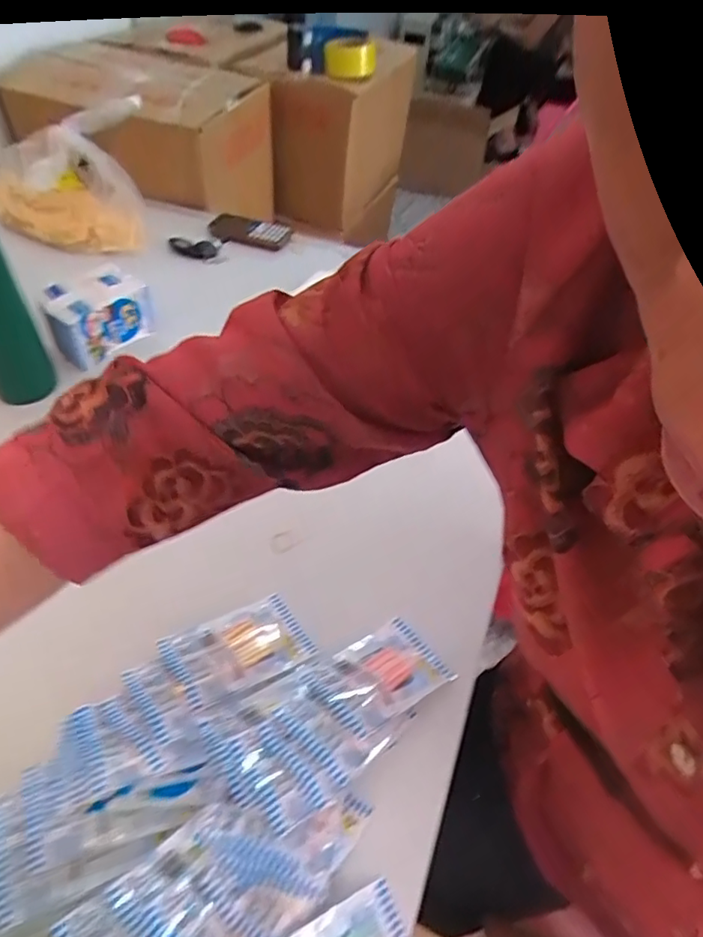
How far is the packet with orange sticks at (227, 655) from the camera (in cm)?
42.9
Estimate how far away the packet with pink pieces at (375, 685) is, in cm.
42.2
